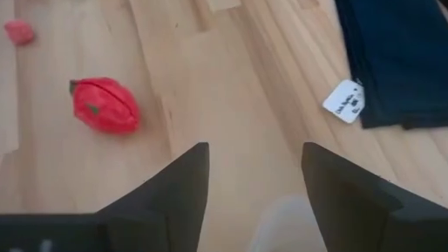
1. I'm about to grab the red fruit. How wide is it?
5.5cm
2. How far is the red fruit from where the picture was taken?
25.0cm
